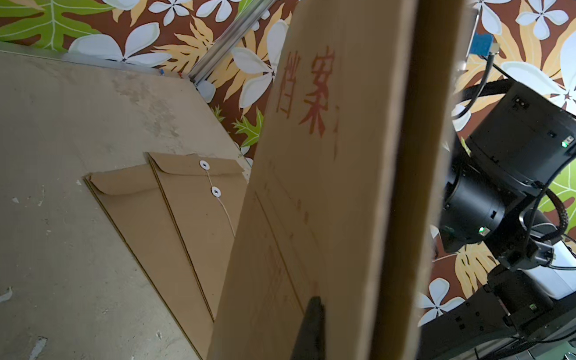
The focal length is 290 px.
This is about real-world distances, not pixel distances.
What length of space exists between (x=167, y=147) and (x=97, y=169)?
0.502ft

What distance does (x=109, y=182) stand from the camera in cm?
49.0

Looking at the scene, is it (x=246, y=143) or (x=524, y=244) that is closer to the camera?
(x=524, y=244)

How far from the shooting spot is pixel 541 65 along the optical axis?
561 millimetres

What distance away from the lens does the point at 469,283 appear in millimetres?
716

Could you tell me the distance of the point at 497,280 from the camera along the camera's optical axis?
0.435m

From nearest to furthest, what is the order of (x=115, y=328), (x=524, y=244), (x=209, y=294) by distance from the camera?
1. (x=524, y=244)
2. (x=115, y=328)
3. (x=209, y=294)

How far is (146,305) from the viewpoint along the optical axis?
436mm

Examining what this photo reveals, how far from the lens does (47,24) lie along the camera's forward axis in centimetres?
54.0

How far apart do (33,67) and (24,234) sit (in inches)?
10.92

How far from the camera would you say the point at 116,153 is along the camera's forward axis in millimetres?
534

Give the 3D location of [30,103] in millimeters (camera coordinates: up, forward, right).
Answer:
(108, 475, -365)

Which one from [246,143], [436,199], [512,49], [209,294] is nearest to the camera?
[436,199]

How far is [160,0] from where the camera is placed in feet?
2.044

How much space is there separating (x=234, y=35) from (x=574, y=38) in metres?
0.830

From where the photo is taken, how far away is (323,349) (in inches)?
2.99

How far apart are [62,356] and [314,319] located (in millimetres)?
374

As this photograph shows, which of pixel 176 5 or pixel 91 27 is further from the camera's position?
pixel 176 5

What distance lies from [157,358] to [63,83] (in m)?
0.432

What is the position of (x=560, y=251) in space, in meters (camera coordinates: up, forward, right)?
(-0.079, 0.309, 0.316)

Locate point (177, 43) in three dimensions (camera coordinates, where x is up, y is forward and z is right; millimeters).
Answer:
(327, 764, -274)

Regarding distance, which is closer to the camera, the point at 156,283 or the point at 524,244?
the point at 524,244

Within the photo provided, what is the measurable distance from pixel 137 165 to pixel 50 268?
20.5cm
